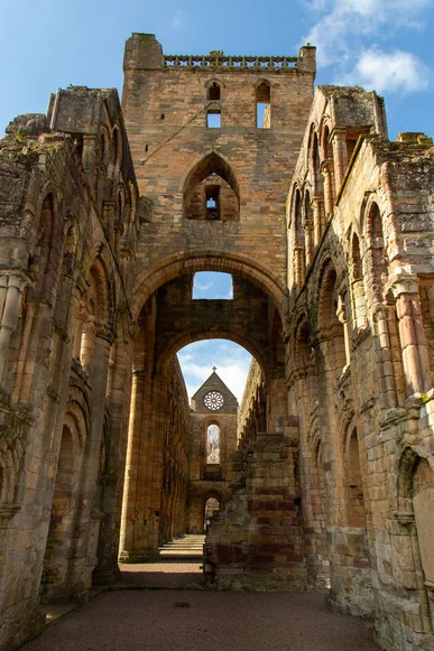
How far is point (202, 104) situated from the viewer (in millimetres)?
17177

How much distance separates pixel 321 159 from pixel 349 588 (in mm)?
8291

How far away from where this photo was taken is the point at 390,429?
6422 millimetres

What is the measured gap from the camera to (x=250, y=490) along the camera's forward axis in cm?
1215

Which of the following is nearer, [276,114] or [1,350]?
[1,350]

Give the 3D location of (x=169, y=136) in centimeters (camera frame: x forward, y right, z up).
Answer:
(1648, -152, 611)

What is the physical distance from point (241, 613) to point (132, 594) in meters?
2.64

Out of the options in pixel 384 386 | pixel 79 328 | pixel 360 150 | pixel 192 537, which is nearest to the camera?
pixel 384 386

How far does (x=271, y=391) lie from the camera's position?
1748 centimetres

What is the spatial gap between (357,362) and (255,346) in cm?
1082

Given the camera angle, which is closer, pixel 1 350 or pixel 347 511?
pixel 1 350

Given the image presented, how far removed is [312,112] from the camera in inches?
489

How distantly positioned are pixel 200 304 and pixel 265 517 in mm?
9462

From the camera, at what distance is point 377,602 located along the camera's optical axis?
6652 millimetres

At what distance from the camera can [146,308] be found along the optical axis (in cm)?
1776

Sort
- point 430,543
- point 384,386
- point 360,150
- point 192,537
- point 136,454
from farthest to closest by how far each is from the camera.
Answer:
point 192,537 > point 136,454 > point 360,150 > point 384,386 > point 430,543

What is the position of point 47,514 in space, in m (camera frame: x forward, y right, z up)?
(6.95, -2.30, -2.57)

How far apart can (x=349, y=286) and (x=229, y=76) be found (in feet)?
41.8

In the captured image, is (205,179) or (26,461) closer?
(26,461)

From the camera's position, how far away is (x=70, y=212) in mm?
7955

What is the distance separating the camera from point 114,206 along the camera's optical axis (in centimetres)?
1148

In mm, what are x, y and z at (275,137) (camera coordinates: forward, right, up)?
(16596, 1891, 6109)

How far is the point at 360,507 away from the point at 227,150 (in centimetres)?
1160
